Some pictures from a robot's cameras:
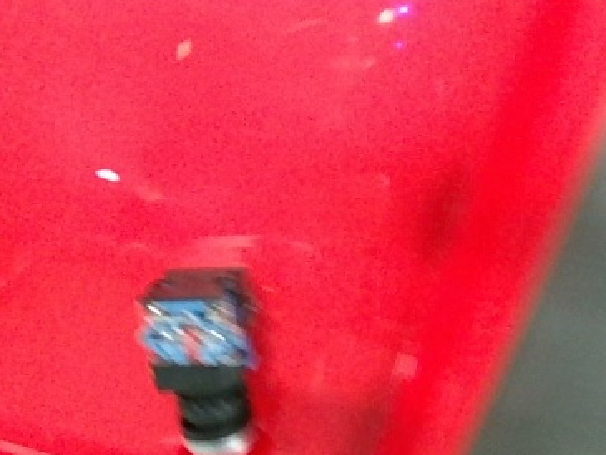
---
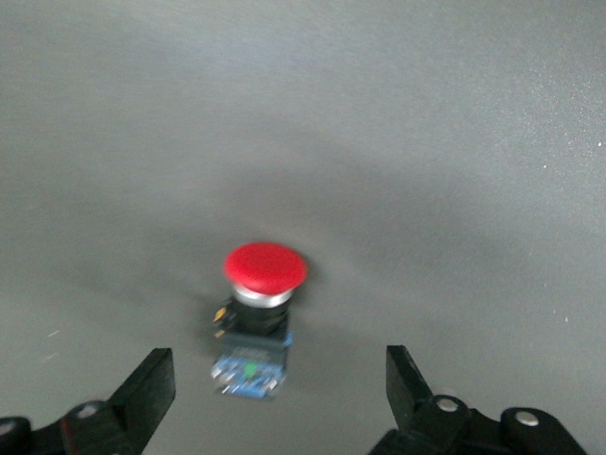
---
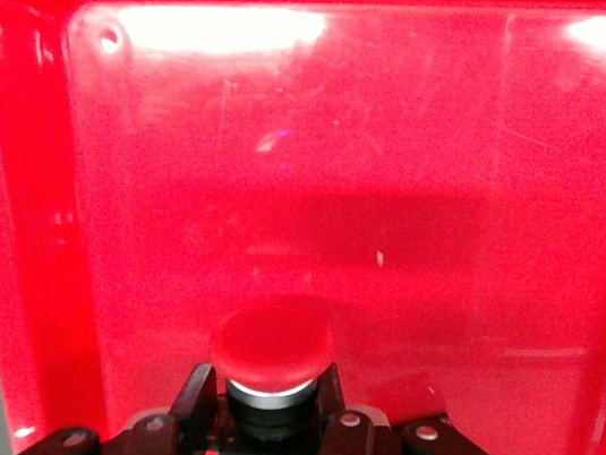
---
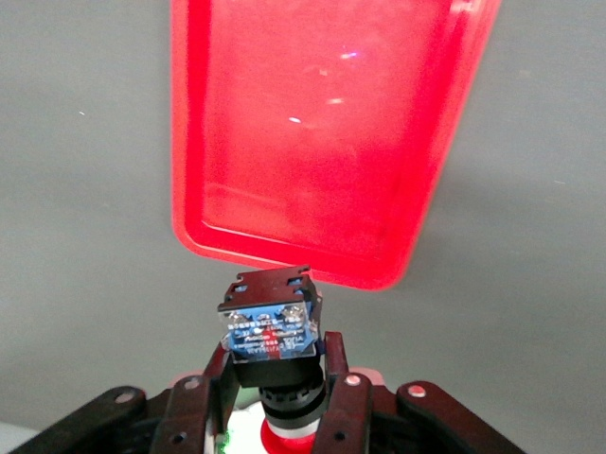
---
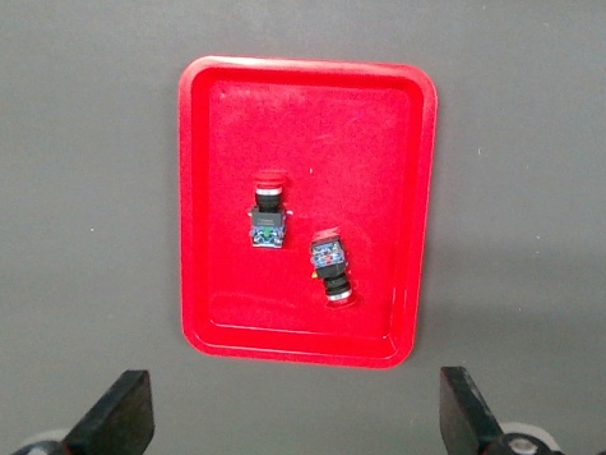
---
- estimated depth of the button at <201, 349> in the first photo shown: 221 millimeters
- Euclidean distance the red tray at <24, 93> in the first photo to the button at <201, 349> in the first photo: 107 millimeters
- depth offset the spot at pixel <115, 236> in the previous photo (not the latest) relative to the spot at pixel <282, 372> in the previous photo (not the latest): 328 millimeters
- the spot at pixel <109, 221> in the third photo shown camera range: 168 millimeters
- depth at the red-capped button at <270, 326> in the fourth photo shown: 134 millimeters
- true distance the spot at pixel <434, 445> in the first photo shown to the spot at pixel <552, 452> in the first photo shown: 54 millimeters
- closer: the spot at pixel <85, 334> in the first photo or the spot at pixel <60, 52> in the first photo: The spot at pixel <60, 52> in the first photo
